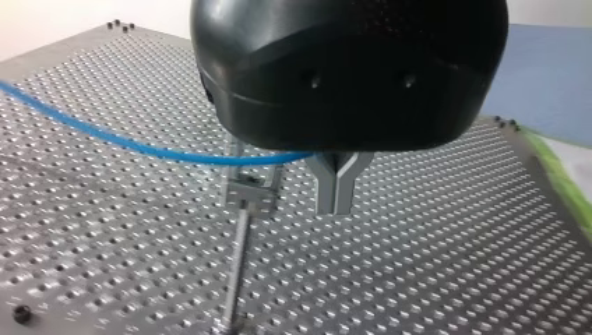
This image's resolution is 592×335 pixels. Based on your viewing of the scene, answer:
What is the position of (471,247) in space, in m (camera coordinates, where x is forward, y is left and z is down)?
(0.443, -0.178, 0.074)

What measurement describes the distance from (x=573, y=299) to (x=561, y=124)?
0.558m

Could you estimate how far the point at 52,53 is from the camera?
64.2 centimetres

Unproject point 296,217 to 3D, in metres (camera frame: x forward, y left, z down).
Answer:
(0.424, 0.003, 0.040)

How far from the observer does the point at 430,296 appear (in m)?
0.373

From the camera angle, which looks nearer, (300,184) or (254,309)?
(254,309)

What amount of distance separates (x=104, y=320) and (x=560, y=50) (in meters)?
0.875

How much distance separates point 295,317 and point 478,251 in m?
0.223

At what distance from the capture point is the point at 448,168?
59.2cm

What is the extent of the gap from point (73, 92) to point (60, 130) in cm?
10.2

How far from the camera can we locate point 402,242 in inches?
16.72

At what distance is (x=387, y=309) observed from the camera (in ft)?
1.134

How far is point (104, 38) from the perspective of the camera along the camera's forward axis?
74.7 cm

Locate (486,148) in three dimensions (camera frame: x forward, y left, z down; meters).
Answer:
(0.688, -0.302, -0.045)

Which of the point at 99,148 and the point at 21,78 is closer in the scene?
the point at 99,148

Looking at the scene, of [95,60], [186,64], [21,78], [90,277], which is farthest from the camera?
[186,64]

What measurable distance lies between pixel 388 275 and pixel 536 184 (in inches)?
13.98

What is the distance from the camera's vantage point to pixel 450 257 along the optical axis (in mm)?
422

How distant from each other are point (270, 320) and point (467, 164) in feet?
1.382

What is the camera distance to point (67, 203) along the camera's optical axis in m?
0.373

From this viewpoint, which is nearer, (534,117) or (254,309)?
(254,309)

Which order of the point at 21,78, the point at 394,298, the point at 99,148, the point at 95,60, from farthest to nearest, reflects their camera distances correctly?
the point at 95,60 > the point at 21,78 > the point at 99,148 > the point at 394,298

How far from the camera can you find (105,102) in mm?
544
